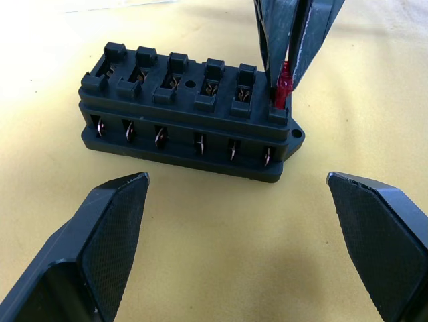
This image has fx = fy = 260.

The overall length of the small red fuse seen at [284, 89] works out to 0.7 in.
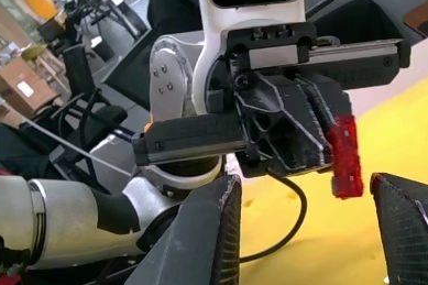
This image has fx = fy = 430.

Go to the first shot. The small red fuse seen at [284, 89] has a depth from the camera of 4.1 in.
